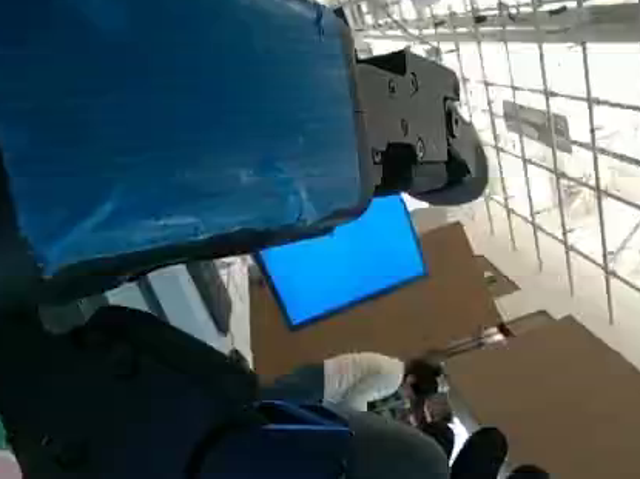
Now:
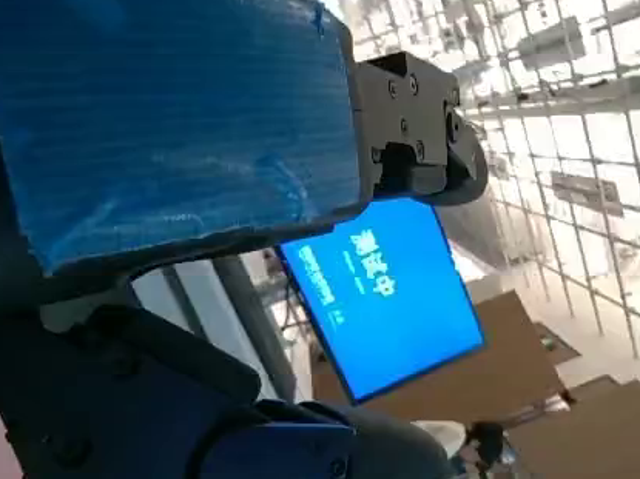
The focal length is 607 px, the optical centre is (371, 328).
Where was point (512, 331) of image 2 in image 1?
[455, 264]
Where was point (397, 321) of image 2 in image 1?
[338, 247]
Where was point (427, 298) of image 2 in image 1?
[370, 224]
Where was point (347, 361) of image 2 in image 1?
[287, 287]
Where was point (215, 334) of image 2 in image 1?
hidden
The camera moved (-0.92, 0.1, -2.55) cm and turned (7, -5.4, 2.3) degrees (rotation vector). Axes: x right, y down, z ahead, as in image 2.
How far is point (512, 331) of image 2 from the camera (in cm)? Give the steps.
In image 1: (455, 264)
Lens distortion: small
Corrected for the turn = (455, 264) rotated by (-7, 5.4, -2.3) degrees = (512, 333)
Shift in y = 333 - 331 = 2 px, too small to triangulate
Depth by eye: about 364.1 cm
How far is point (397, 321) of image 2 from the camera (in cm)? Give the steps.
In image 1: (338, 247)
Lens distortion: small
Corrected for the turn = (338, 247) rotated by (-7, 5.4, -2.3) degrees = (394, 322)
Shift in x = 394 - 397 = -3 px, too small to triangulate
Depth by eye: about 136.3 cm
